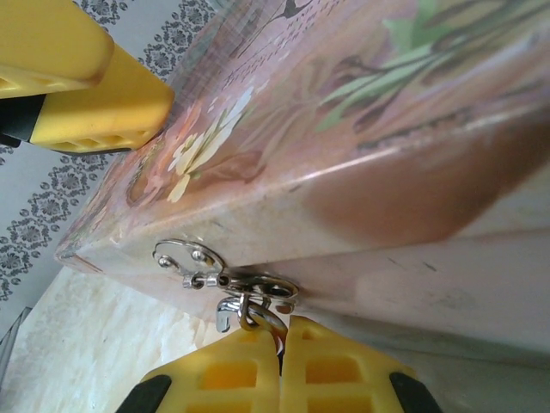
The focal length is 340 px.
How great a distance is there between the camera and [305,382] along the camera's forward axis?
62mm

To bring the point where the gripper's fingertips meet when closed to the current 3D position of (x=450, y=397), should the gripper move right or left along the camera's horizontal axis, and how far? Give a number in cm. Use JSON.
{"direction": "right", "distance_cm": 4.7}

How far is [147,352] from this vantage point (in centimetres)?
22.0

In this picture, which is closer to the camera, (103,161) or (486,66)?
(486,66)

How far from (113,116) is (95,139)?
16 millimetres

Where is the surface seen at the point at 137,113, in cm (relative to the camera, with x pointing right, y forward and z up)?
(-5.4, 13.1, 3.8)

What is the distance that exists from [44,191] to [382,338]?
27.46 inches

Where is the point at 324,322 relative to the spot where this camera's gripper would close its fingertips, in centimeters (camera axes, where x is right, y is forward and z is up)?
(1.4, 0.8, 0.2)

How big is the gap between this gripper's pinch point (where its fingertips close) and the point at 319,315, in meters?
0.013

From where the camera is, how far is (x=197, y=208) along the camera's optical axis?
0.063 m

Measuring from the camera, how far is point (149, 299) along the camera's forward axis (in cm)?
26.4

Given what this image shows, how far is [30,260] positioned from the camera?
62.7 centimetres

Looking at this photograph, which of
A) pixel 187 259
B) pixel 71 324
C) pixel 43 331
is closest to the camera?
pixel 187 259

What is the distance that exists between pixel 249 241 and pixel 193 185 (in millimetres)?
17

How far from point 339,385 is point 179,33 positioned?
30.21 inches

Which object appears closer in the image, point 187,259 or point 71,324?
point 187,259

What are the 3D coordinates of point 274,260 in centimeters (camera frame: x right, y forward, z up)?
(0.0, 6.7, -1.0)

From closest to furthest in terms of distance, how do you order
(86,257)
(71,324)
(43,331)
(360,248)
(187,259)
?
(360,248), (187,259), (86,257), (71,324), (43,331)

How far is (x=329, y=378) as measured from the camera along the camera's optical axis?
0.237 ft

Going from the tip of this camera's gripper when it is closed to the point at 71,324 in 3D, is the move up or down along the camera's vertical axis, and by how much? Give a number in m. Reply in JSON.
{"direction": "down", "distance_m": 0.092}

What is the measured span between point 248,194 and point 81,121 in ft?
0.387

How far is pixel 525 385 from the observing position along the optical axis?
82mm

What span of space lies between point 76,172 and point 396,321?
0.699 meters

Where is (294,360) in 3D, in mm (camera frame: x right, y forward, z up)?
(4, 69, -31)

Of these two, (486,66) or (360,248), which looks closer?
(486,66)

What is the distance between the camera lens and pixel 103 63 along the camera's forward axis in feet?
0.305

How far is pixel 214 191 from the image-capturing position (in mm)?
61
